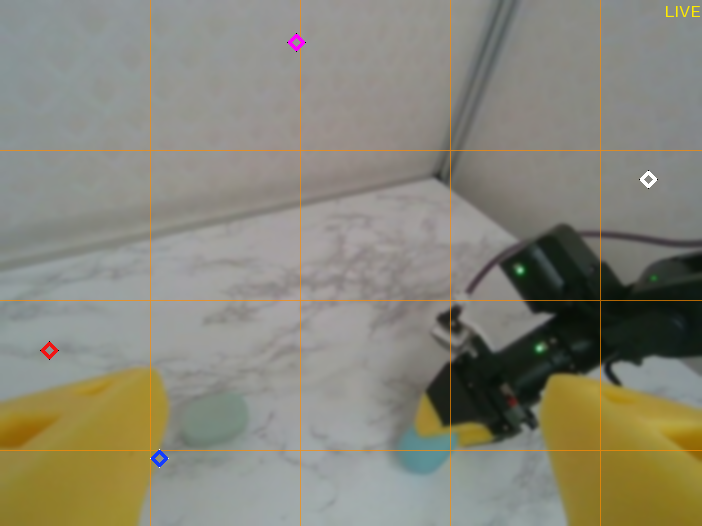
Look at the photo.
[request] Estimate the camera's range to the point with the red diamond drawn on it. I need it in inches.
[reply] About 16.8 inches.
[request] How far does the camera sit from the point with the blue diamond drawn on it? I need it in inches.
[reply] About 14.6 inches.
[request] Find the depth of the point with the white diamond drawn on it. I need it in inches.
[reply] About 25.2 inches.
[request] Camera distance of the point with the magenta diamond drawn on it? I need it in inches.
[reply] About 22.0 inches.
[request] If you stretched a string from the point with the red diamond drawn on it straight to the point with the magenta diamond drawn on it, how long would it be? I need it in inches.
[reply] About 18.3 inches.
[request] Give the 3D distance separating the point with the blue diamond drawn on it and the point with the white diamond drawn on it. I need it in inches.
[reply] About 29.1 inches.
